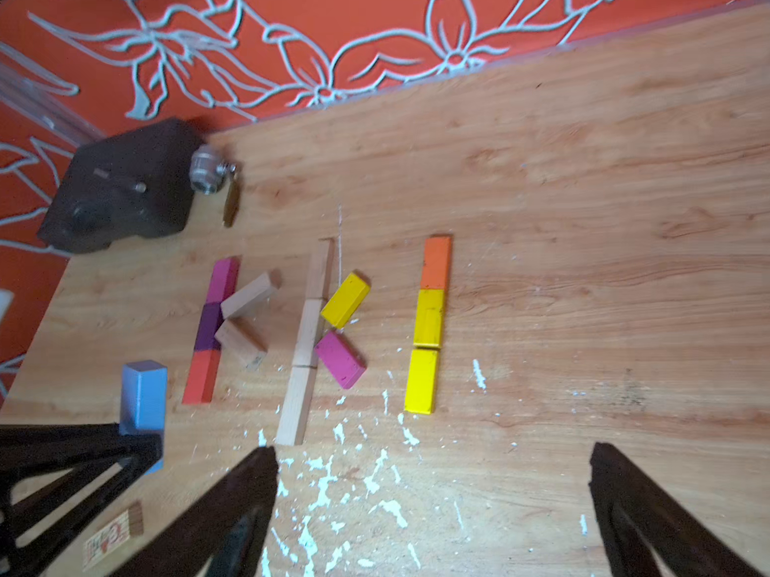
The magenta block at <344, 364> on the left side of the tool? Yep.
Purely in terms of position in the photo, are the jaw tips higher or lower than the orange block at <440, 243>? In the photo, the jaw tips appear lower than the orange block at <440, 243>.
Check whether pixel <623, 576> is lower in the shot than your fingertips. Yep.
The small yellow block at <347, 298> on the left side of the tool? Yep.
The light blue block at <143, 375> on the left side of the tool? Yep.
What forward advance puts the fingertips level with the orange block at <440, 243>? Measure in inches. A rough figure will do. The orange block at <440, 243>: 12 in.
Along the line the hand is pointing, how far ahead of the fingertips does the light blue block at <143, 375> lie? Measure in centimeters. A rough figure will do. About 11 cm.
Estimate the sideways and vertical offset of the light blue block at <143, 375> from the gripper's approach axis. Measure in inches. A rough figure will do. To center the light blue block at <143, 375> on the tool axis, the gripper moves 8 in to the left and 3 in down.
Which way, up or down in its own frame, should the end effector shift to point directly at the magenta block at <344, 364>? For pointing at the magenta block at <344, 364>, the required vertical shift in the gripper's frame is down.
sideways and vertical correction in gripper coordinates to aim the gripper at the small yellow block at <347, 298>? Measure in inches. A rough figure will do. You'd move 4 in to the left and 5 in down.
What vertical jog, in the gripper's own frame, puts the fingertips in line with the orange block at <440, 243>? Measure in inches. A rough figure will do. The gripper's vertical error to the orange block at <440, 243>, expressed in its own frame, is 2 in down.
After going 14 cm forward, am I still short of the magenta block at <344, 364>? Yep.
